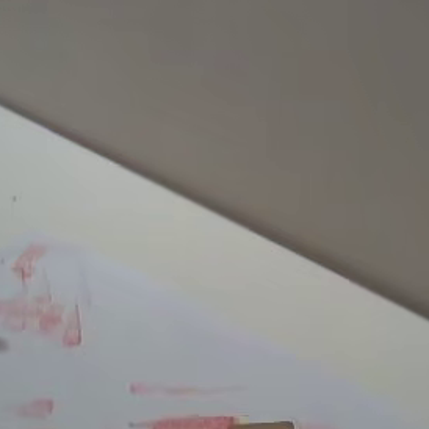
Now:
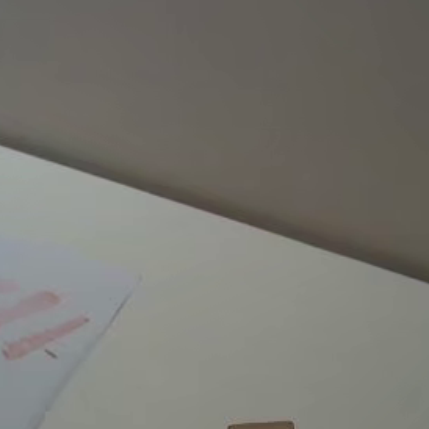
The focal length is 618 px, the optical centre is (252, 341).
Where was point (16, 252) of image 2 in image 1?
[350, 398]
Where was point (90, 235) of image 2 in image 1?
[419, 389]
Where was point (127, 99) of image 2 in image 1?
out of view
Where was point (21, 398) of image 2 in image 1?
out of view
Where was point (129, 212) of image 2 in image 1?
out of view
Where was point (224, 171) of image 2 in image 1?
out of view
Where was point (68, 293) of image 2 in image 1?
out of view
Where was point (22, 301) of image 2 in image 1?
out of view
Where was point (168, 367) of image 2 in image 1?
out of view
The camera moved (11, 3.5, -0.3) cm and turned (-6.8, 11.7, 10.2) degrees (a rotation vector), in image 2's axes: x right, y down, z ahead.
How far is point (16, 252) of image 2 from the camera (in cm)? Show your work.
In image 1: (350, 398)
Lens distortion: small
Corrected for the turn = (350, 398) rotated by (6.8, -11.7, -10.2) degrees = (225, 318)
Shift in x = 225 - 16 = 209 px
Pixels from centre = 225 - 252 = -27 px
Depth = (focal length * move right - pixels from centre * move ahead) / shift = (618 * 11 - (-27) * (-0.3)) / 209 = (6798 - 8.1) / 209 = 6789.9 / 209 = 32.5 cm
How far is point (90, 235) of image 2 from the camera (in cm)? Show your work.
In image 1: (419, 389)
Lens distortion: small
Corrected for the turn = (419, 389) rotated by (6.8, -11.7, -10.2) degrees = (289, 297)
Shift in x = 289 - 90 = 199 px
Pixels from centre = 289 - 252 = 37 px
Depth = (focal length * move right - pixels from centre * move ahead) / shift = (618 * 11 - 37 * (-0.3)) / 199 = (6798 - (-11.1)) / 199 = 6809.1 / 199 = 34.2 cm
